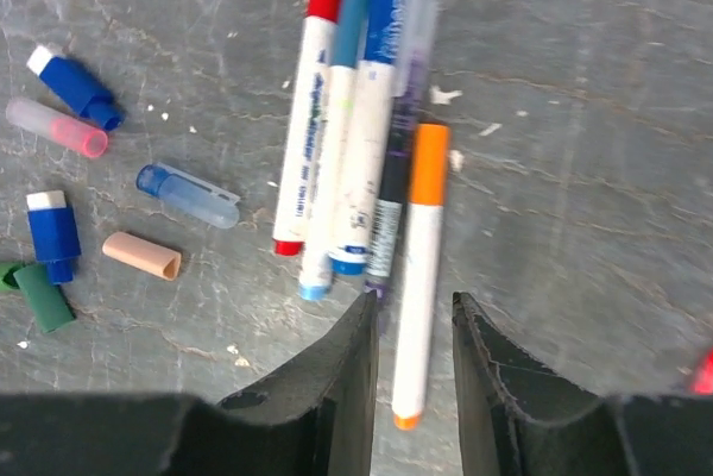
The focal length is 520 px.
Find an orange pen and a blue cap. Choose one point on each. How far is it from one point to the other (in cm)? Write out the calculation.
Orange pen: at (420, 267), depth ≈ 20.0 cm
Blue cap: at (75, 86), depth ≈ 20.8 cm
Difference in the image plane ≈ 15.9 cm
Depth difference = 20.8 − 20.0 = 0.8 cm
Total distance = √(difference in the image plane² + depth difference²) = √(15.9² + 0.8²) = 15.9 cm
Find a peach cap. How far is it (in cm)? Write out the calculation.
Position in the image: (142, 256)
Edge pixels: (106, 240), (180, 268)
Size in pixels = √((180 − 106)² + (268 − 240)²) = 79 px
Real size ≈ 3.3 cm
Distance from the camera = focal length × real size ÷ size in pixels = 520 × 3.3 ÷ 79 = 21.7 cm
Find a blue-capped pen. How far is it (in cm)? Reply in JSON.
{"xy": [366, 124], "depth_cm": 19.1}
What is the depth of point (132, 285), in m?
0.23
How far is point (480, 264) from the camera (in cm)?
20.6
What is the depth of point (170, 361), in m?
0.23
